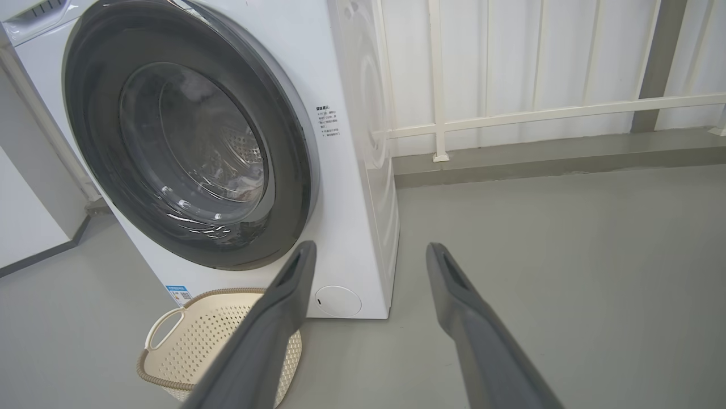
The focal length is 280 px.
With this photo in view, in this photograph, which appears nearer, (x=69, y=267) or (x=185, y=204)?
(x=185, y=204)

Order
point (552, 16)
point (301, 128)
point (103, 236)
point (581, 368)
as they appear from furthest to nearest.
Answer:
point (103, 236), point (552, 16), point (581, 368), point (301, 128)

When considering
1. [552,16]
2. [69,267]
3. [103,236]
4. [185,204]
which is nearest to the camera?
[185,204]

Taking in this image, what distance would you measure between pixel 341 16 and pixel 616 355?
719 mm

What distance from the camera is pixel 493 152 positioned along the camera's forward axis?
1.215 meters

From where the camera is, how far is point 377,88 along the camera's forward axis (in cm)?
64.5

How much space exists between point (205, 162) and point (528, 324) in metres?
0.742

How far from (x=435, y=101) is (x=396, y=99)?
15.4 centimetres

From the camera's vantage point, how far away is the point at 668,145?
98.2 cm

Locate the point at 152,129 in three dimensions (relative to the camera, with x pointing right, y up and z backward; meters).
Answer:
(-0.408, 0.142, -0.529)

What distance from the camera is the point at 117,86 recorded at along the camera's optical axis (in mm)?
446

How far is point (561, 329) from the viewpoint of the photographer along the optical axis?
0.534m

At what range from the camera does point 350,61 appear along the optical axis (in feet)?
1.400

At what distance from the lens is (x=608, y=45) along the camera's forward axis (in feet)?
3.188

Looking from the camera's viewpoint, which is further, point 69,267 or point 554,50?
point 69,267

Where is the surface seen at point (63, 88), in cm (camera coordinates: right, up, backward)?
(-50.9, 19.3, -44.5)

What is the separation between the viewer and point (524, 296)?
621 mm

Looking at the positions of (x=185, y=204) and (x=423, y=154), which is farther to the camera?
(x=423, y=154)

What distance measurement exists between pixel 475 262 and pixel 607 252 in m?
0.327

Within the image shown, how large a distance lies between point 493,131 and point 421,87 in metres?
0.385

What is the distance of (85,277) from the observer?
3.468ft

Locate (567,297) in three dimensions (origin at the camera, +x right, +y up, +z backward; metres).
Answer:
(0.448, -0.208, -0.597)

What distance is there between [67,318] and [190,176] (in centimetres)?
76.4
